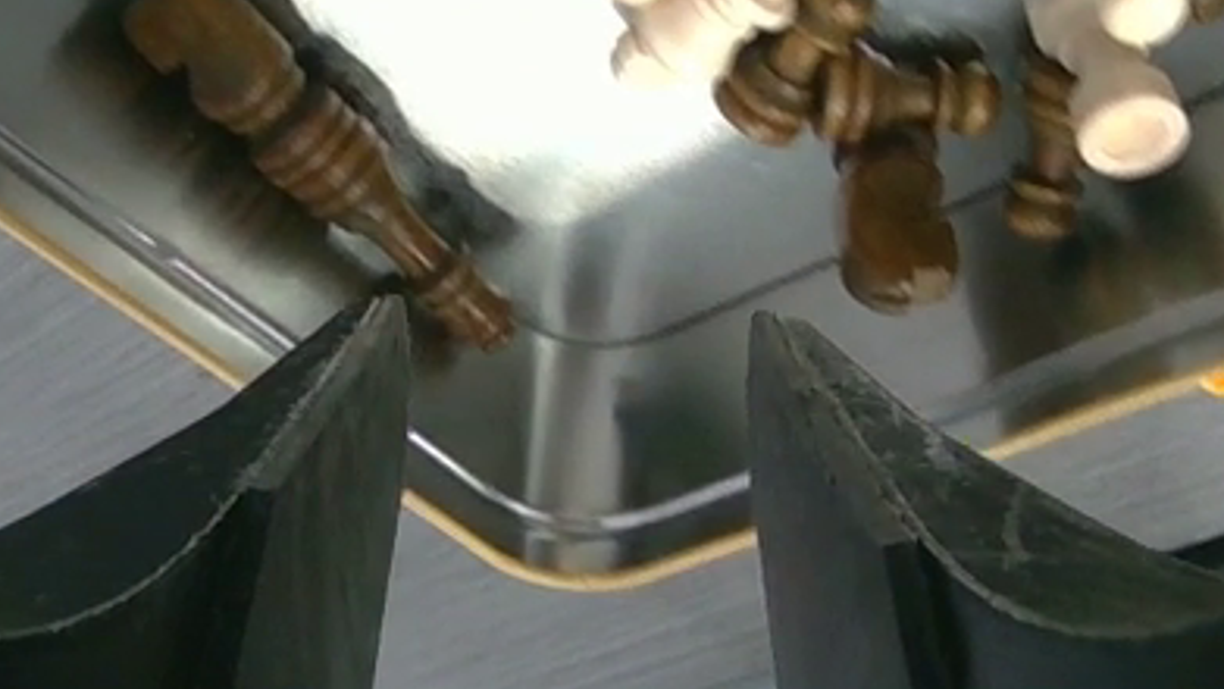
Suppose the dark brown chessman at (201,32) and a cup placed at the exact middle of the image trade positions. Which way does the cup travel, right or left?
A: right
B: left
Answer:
B
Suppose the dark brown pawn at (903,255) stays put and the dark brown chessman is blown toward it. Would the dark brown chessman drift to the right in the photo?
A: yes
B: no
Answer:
A
